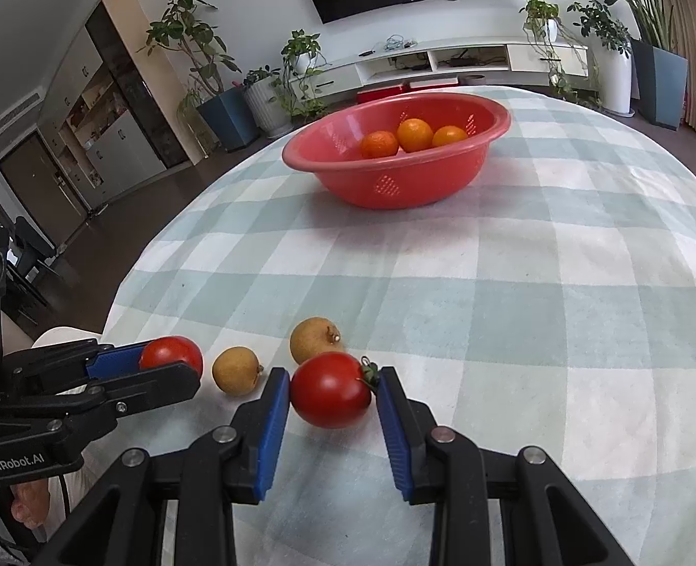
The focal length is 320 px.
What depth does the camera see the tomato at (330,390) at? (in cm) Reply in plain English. Somewhere near 10.9cm.
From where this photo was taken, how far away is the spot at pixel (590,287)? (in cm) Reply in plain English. About 14.0cm from the camera.
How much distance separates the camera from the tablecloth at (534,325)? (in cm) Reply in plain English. 14.0cm or so.
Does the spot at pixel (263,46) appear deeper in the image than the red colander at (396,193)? yes
